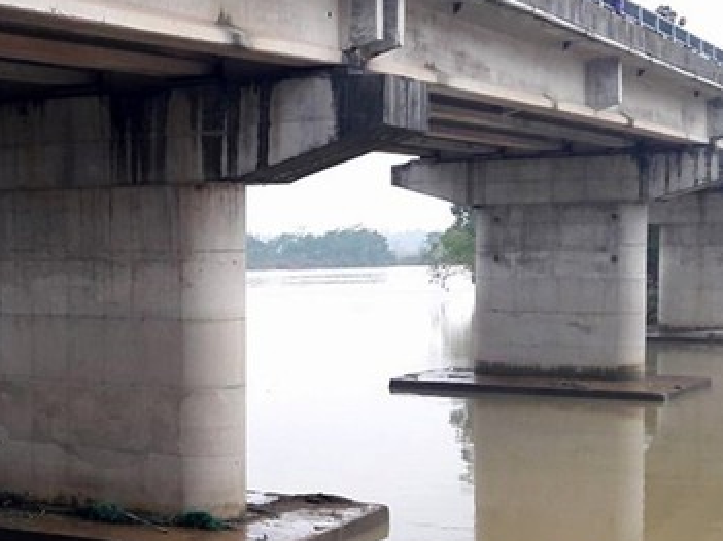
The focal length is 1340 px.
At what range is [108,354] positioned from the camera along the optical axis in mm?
16660

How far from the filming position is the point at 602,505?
19.8 m

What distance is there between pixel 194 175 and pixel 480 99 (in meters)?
6.20

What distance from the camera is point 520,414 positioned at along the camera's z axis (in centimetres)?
2896

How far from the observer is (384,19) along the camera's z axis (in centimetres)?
1641

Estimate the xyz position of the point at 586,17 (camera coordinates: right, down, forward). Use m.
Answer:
(3.66, -4.15, 22.55)

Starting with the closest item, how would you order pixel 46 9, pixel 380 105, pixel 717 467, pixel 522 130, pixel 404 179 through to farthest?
pixel 46 9, pixel 380 105, pixel 717 467, pixel 522 130, pixel 404 179

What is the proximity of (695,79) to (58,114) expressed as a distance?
636 inches

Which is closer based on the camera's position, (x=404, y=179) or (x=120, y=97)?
(x=120, y=97)

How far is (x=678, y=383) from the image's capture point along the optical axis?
108ft

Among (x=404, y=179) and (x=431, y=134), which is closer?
(x=431, y=134)

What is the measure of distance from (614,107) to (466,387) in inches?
342

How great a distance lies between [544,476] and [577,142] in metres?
11.9

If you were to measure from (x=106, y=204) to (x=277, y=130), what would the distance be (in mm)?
2435

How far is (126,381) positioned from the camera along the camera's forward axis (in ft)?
54.1

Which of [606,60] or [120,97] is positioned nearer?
[120,97]

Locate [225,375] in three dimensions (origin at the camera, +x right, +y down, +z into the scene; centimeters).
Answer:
(-165, 127, 1621)

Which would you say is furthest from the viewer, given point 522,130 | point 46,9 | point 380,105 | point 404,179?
point 404,179

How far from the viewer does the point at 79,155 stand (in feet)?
55.3

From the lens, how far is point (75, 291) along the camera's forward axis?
1700cm

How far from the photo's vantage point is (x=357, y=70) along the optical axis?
53.5 feet

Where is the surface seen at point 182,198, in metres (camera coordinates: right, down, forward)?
(-2.17, -0.87, 16.20)

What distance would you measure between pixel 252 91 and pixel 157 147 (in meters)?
1.34
